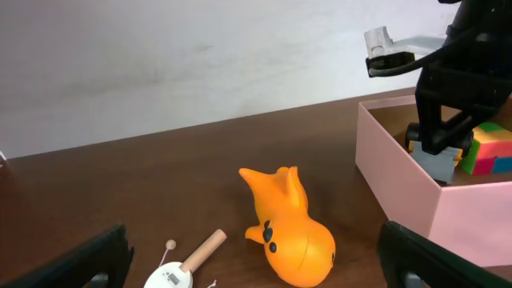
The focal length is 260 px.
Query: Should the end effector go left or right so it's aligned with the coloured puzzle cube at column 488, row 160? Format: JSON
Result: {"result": "right"}
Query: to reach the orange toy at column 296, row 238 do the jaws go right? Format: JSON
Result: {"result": true}
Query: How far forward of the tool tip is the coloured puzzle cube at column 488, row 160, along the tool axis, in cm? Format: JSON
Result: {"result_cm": 20.5}
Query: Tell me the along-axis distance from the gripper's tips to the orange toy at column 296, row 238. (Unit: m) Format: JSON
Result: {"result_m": 0.094}
